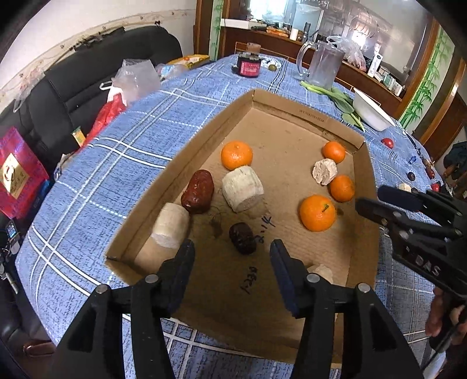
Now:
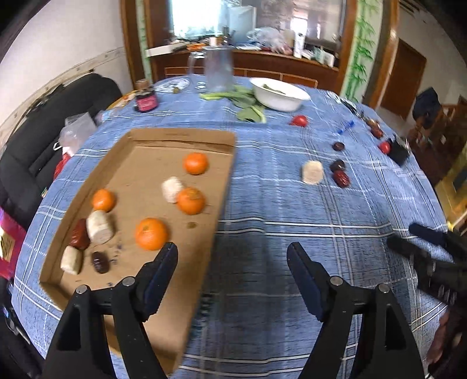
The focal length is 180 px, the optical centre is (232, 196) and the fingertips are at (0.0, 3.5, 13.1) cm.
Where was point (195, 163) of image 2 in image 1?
[339, 153]
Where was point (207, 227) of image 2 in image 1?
[349, 217]
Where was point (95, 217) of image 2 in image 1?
[249, 175]
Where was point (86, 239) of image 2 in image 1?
[209, 200]
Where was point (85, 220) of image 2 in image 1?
[210, 174]
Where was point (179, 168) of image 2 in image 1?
[314, 150]
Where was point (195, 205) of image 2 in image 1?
[351, 194]
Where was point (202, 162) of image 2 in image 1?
[343, 154]
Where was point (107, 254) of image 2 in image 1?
[250, 227]
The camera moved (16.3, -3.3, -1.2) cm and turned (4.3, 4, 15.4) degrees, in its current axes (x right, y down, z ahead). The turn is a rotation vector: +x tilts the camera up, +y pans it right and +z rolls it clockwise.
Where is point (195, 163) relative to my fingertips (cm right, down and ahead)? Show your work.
Same point in image 1: (339, 153)
Lens distortion: too large to triangulate
Depth by eye ~ 23.8 cm
Right of the camera ~ -5.1 cm
Down from the camera ~ -4.5 cm
Offset = (right, down, depth) - fingertips = (-5.1, -4.5, 23.8) - (0.0, 3.5, 13.1) = (-5.1, -8.0, 10.7) cm
Is that point where the fingertips would close? no
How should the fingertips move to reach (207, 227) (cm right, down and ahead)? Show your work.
Same point in image 1: (349, 217)
Lens distortion: too large to triangulate
Depth by eye ~ 20.4 cm
Right of the camera = (x - centre x) * depth / focal length = (207 - 232) * 20.4 / 180 = -2.8 cm
Down from the camera = (y - centre y) * depth / focal length = (227 - 196) * 20.4 / 180 = 3.5 cm
Offset = (right, down, depth) - fingertips = (-2.8, 3.5, 20.4) - (0.0, 3.5, 13.1) = (-2.8, 0.0, 7.3) cm
Is that point where the fingertips would close? no
